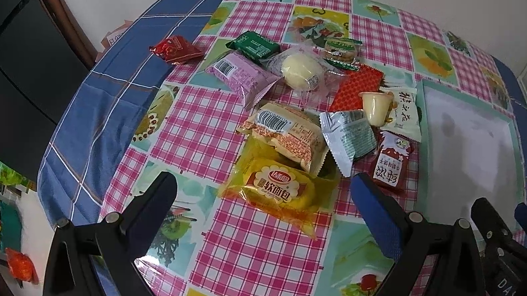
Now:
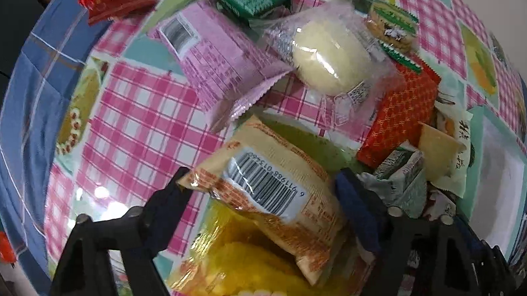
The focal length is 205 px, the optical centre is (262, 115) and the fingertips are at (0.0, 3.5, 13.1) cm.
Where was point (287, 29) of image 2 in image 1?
[277, 60]
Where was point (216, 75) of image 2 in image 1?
[246, 82]
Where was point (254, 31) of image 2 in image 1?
[262, 64]
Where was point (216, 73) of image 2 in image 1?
[246, 81]
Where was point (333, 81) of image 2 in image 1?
[301, 80]
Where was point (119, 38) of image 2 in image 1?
[183, 74]
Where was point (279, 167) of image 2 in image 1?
[279, 114]
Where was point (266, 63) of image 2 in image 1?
[268, 76]
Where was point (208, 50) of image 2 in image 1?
[242, 72]
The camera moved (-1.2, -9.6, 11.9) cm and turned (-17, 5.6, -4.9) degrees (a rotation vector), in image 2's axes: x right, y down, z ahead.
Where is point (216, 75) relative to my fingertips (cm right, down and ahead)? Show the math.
Same point in image 1: (246, 82)
Lens distortion: small
Without the rotation = (246, 82) rotated by (17, -5.6, 4.9) degrees = (229, 11)
Parallax in y = 11 − 75 = -64 px
Pixels from centre = 11 − 115 = -104 px
Depth = (focal length × move down − pixels from centre × move ahead) ÷ parallax = (205 × (-9.6) − (-104) × 11.9) ÷ (-64) = (-1968 − (-1237.6)) ÷ (-64) = -730.4 ÷ (-64) = 11.4 cm
Right of the camera ≈ -2.7 cm
Down from the camera ≈ -2.3 cm
From the fingertips = (right, down, depth) − fingertips = (-2.7, -2.3, 11.4) − (0.0, 3.5, 13.1) = (-2.7, -5.8, -1.7) cm
If I closed now, would that point be between the fingertips? no
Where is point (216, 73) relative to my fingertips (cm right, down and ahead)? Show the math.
Same point in image 1: (246, 81)
Lens distortion: small
Without the rotation = (246, 81) rotated by (17, -5.6, 4.9) degrees = (229, 10)
Parallax in y = 10 − 73 = -63 px
Pixels from centre = 10 − 115 = -105 px
Depth = (focal length × move down − pixels from centre × move ahead) ÷ parallax = (205 × (-9.6) − (-105) × 11.9) ÷ (-63) = (-1968 − (-1249.5)) ÷ (-63) = -718.5 ÷ (-63) = 11.4 cm
Right of the camera = (x − centre x) × depth ÷ focal length = (216 − 262) × 11.4 ÷ 205 = -2.6 cm
Down from the camera = (y − centre y) × depth ÷ focal length = (73 − 115) × 11.4 ÷ 205 = -2.3 cm
From the fingertips = (right, down, depth) − fingertips = (-2.6, -2.3, 11.4) − (0.0, 3.5, 13.1) = (-2.6, -5.8, -1.7) cm
If I closed now, would that point be between the fingertips? no
